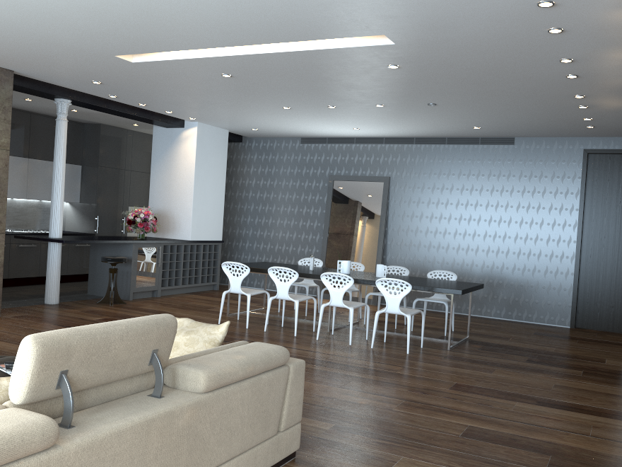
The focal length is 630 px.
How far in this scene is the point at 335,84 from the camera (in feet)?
23.7

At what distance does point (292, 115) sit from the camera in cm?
958

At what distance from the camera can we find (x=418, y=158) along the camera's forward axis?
10948mm

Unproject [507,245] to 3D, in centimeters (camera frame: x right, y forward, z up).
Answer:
(322, 1024, -19)

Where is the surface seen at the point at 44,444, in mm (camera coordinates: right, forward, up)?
(-882, 2089, -698)

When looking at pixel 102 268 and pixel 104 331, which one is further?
pixel 102 268

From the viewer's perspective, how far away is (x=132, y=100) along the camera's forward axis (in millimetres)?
9233

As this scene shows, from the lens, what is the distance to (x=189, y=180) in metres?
11.0

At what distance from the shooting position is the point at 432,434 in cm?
431

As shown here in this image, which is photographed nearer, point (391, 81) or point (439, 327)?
point (391, 81)

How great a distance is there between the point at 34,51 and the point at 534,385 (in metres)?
6.06

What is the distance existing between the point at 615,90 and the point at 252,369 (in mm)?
5319

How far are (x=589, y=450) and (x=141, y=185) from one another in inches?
418

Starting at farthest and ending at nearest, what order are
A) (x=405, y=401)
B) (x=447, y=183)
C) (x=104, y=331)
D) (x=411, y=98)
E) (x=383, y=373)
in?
(x=447, y=183) → (x=411, y=98) → (x=383, y=373) → (x=405, y=401) → (x=104, y=331)

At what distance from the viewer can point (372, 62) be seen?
612 cm

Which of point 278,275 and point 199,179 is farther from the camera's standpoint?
point 199,179

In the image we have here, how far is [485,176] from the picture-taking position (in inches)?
410

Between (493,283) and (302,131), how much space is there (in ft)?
13.8

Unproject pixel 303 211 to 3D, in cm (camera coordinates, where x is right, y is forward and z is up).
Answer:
(-14, 1198, 43)

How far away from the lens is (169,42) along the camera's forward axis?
19.4ft

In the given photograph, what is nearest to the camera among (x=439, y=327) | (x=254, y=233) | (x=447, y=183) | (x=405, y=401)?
(x=405, y=401)

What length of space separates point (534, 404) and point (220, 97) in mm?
5598

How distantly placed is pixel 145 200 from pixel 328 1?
938 centimetres
